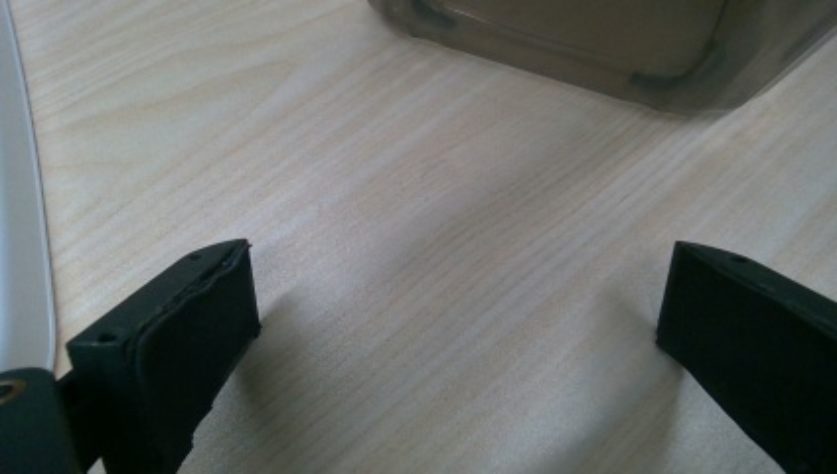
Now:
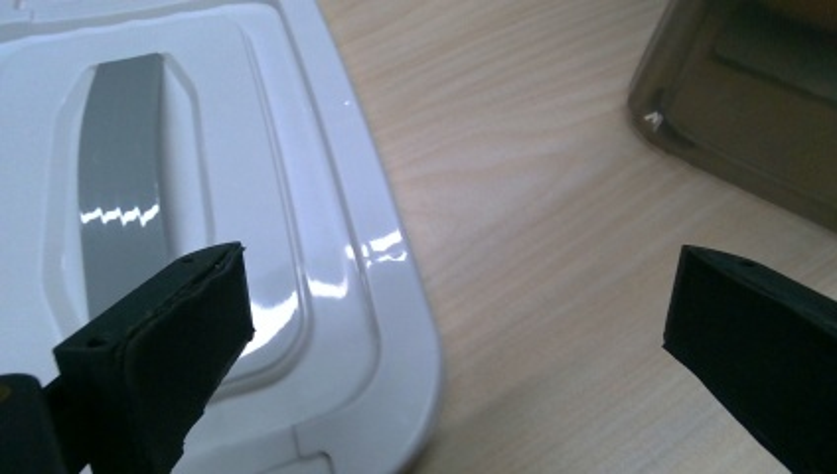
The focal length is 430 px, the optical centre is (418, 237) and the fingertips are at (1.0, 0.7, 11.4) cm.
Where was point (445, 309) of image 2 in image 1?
[78, 286]
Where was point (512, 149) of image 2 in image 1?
[215, 65]
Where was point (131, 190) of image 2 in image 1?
out of view
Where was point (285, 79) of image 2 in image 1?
out of view
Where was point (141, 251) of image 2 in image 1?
out of view
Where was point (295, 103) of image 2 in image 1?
out of view
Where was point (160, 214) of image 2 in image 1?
out of view
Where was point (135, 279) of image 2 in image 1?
out of view
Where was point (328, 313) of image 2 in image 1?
out of view
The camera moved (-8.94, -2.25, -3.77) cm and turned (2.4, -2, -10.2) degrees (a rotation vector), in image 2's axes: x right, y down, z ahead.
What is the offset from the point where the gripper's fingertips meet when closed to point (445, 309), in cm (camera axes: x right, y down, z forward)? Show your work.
Match in image 1: (78, 286)
Lens distortion: small
Corrected for the turn = (78, 286) rotated by (-2.4, 2, 10.2) degrees = (96, 244)
Disparity in x = 96 - 445 = -349 px
Pixels from centre = 96 - 418 = -322 px
Depth = (focal length · move right - pixels from centre · move ahead) / disparity = (430 · (-8.94) - (-322) · (-3.77)) / (-349) = (-3844.2 - 1213.94) / (-349) = -5058.14 / (-349) = 14.5 cm
Right of the camera = (x - centre x) · depth / focal length = (445 - 418) · 14.5 / 430 = 0.9 cm
Down from the camera = (y - centre y) · depth / focal length = (309 - 237) · 14.5 / 430 = 2.4 cm
Offset = (right, down, depth) - fingertips = (0.9, 2.4, 14.5) - (1.0, 0.7, 11.4) = (-0.1, 1.7, 3.1) cm
Between the fingers? no
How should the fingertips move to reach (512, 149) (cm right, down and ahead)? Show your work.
Match in image 1: (215, 65)
Lens distortion: small
Corrected for the turn = (215, 65) rotated by (-2.4, 2, 10.2) degrees = (267, 57)
Disparity in x = 267 - 512 = -245 px
Pixels from centre = 267 - 418 = -151 px
Depth = (focal length · move right - pixels from centre · move ahead) / disparity = (430 · (-8.94) - (-151) · (-3.77)) / (-245) = (-3844.2 - 569.27) / (-245) = -4413.47 / (-245) = 18.0 cm
Right of the camera = (x - centre x) · depth / focal length = (512 - 418) · 18.0 / 430 = 3.9 cm
Down from the camera = (y - centre y) · depth / focal length = (149 - 237) · 18.0 / 430 = -3.7 cm
Offset = (right, down, depth) - fingertips = (3.9, -3.7, 18.0) - (1.0, 0.7, 11.4) = (2.9, -4.4, 6.6) cm
Between the fingers? no
